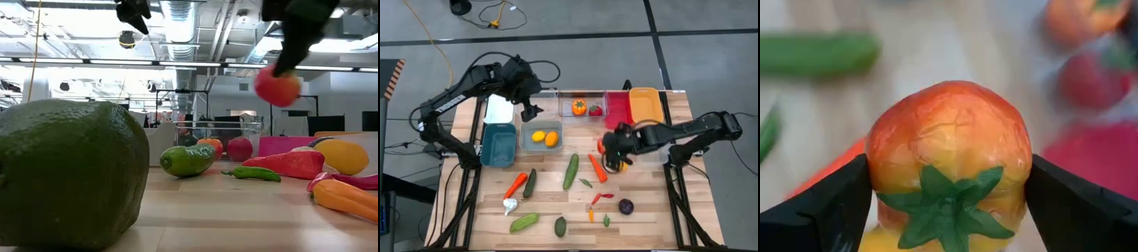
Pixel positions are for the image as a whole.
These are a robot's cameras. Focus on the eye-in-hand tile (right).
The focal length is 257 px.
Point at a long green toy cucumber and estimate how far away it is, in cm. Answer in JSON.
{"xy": [787, 54], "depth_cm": 23.0}
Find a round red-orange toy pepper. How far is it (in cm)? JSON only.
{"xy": [948, 165], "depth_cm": 8.6}
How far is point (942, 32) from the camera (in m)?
0.30
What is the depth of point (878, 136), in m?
0.10
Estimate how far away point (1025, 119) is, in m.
0.30
